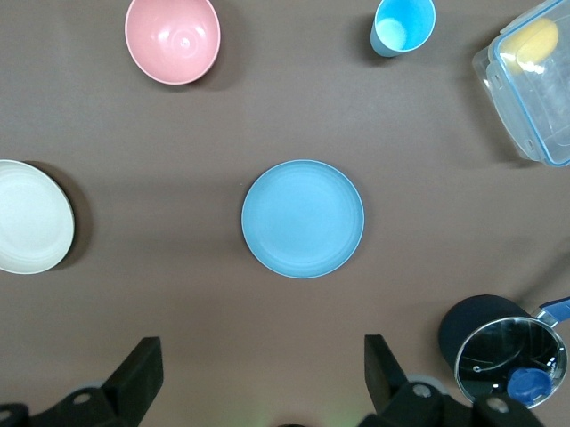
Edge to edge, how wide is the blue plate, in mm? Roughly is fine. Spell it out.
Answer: Two hundred millimetres
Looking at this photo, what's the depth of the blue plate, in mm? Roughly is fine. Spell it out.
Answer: Five hundred seventy-four millimetres
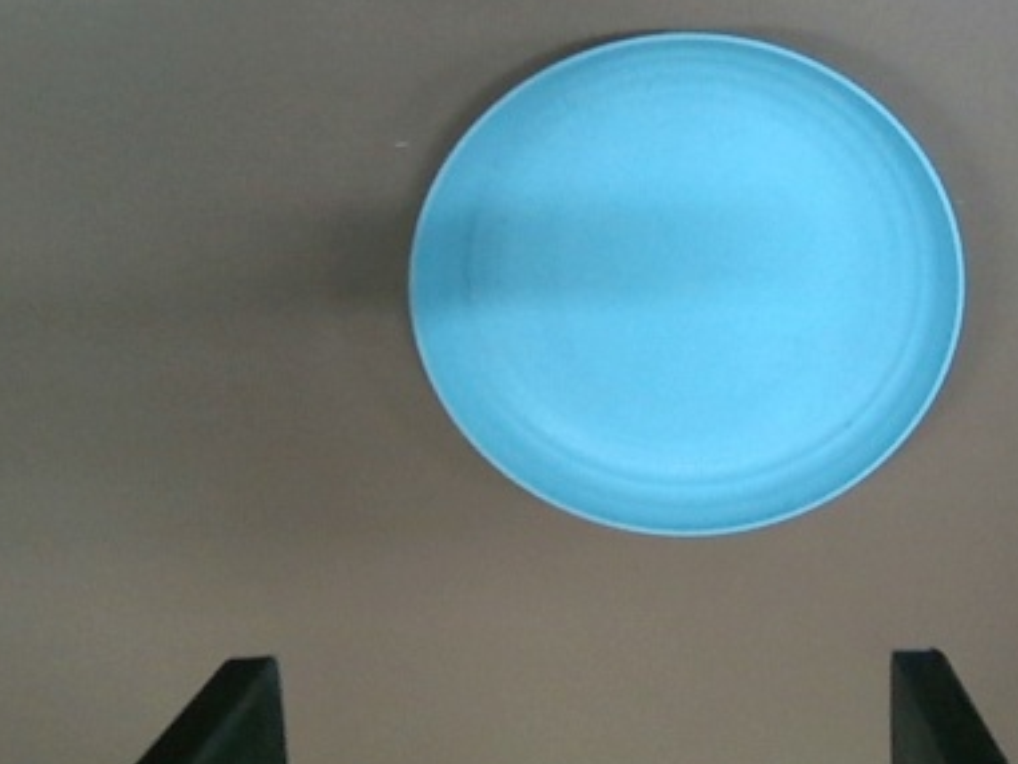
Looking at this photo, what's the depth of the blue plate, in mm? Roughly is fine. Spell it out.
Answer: Three hundred eighty-six millimetres
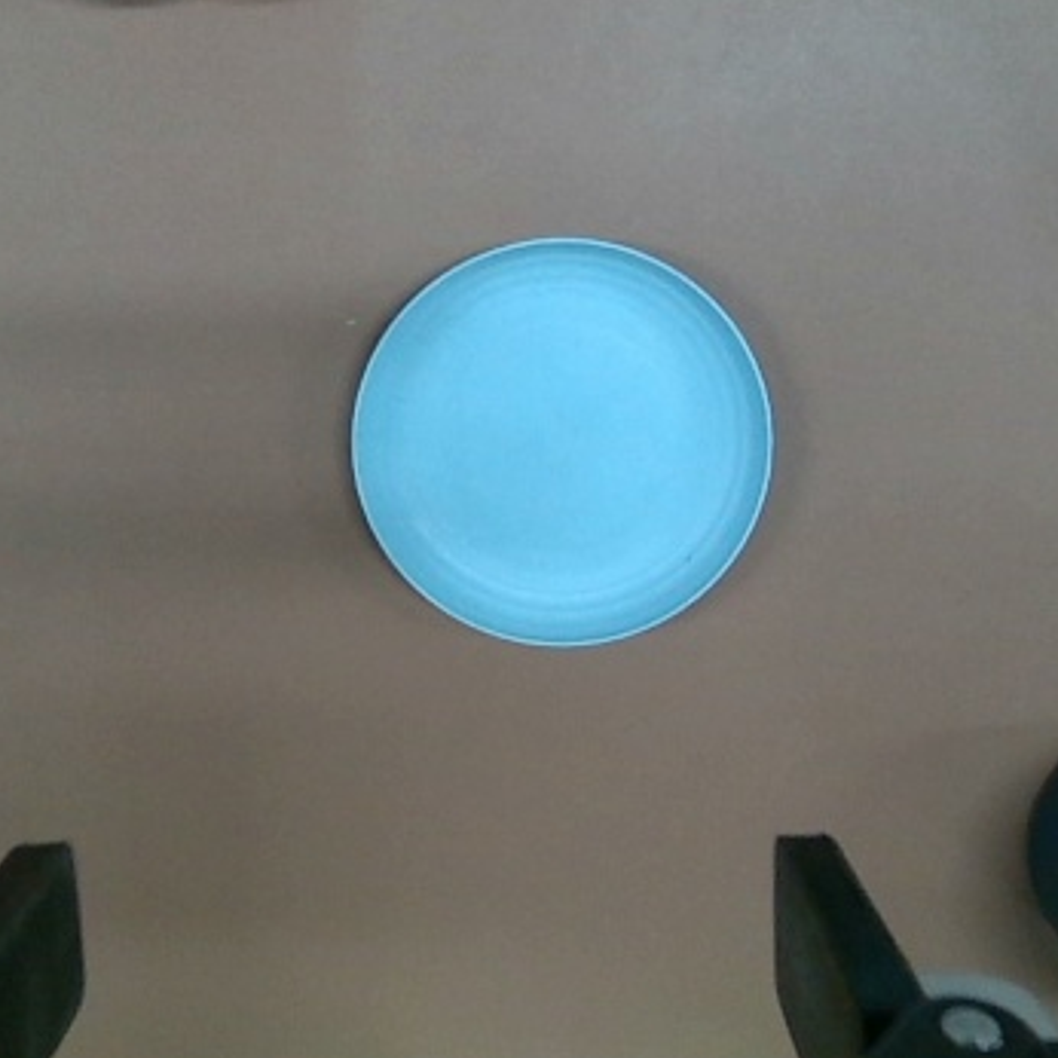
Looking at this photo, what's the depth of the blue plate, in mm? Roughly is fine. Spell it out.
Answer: Five hundred seventy-five millimetres
